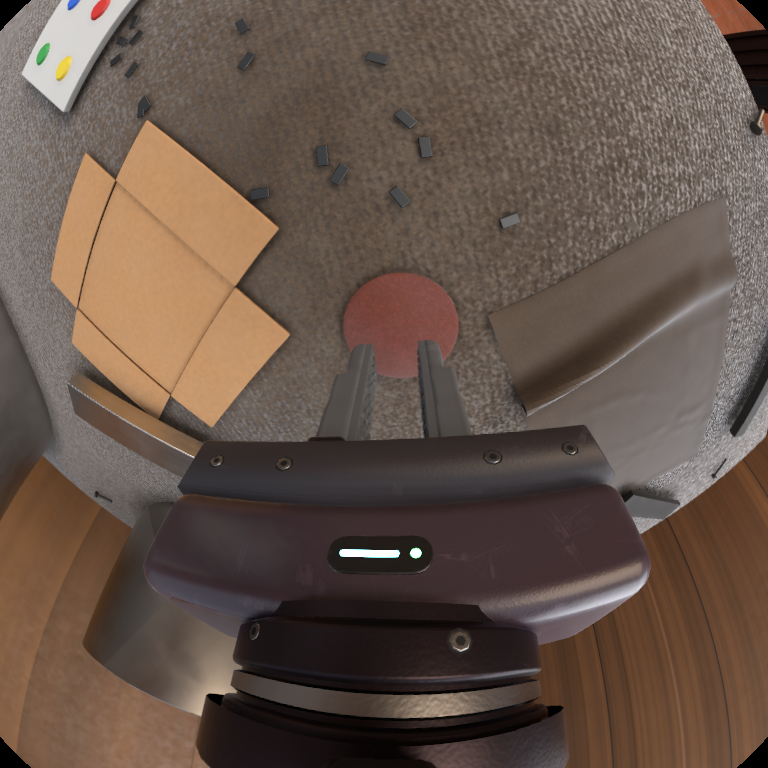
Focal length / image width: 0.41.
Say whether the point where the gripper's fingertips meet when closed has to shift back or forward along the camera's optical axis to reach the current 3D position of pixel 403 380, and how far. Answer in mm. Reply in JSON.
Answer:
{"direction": "forward", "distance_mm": 108}

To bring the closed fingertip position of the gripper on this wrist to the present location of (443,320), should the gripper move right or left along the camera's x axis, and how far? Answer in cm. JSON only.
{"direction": "right", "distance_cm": 3.8}

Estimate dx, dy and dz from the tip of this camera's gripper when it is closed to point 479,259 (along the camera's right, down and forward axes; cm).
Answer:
(6.2, -7.7, 4.4)

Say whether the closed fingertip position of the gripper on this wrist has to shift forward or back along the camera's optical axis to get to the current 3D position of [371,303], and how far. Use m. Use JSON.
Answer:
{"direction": "forward", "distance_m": 0.062}

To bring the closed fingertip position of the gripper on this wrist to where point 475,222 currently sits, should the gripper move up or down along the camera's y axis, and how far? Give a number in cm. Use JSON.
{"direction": "up", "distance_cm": 9.9}

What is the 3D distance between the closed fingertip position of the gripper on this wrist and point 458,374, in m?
0.117

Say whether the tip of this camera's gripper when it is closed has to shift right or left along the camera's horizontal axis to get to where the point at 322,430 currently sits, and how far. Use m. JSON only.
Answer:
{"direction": "left", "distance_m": 0.027}

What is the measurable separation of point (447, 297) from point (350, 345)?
8.4 cm

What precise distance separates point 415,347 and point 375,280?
62 millimetres

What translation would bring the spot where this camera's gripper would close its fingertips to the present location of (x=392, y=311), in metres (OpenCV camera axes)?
(0.000, -0.041, 0.065)

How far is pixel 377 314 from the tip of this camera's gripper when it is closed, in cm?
7.8

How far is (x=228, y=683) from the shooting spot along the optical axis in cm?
22.9

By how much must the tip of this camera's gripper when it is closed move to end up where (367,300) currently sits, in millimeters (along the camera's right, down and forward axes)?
(-19, -48, 61)

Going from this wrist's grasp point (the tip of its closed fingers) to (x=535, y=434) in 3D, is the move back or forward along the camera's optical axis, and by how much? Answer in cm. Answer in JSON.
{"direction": "back", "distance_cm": 9.0}

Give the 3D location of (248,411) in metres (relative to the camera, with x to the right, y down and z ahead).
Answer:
(-0.139, 0.028, 0.300)

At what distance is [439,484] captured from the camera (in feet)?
0.212

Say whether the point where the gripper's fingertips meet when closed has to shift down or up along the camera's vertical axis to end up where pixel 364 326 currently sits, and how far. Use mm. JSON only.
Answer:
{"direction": "up", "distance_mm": 31}

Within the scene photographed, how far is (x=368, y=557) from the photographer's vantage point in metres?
0.050

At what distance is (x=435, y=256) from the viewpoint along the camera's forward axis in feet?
0.683
